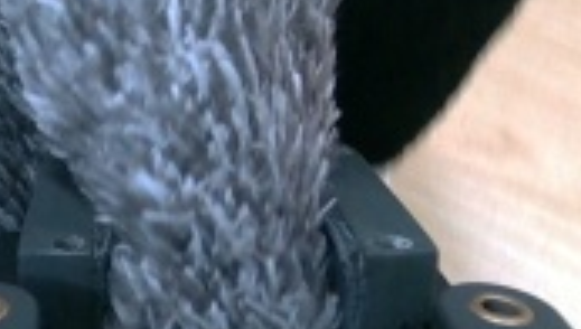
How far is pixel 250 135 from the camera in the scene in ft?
0.256

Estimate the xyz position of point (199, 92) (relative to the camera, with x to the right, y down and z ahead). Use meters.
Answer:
(-0.010, -0.008, 0.076)

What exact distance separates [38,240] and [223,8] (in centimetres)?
3.1

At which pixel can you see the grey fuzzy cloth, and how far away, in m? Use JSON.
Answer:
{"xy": [166, 35], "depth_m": 0.076}

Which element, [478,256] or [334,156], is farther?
[478,256]

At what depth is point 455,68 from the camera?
0.130m

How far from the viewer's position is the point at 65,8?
0.076 m

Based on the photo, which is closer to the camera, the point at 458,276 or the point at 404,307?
the point at 404,307

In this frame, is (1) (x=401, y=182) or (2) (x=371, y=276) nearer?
(2) (x=371, y=276)

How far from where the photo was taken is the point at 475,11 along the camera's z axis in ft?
0.374

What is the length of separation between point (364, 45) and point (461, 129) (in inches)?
3.68

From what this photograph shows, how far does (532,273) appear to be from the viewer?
0.183m

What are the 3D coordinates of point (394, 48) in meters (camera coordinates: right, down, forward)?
(0.015, -0.018, 0.117)

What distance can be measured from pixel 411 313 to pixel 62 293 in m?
0.036

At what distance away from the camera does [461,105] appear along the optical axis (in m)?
0.206

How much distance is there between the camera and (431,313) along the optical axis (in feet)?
0.256

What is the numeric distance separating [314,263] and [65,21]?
0.038m

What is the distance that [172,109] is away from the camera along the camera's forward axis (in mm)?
76
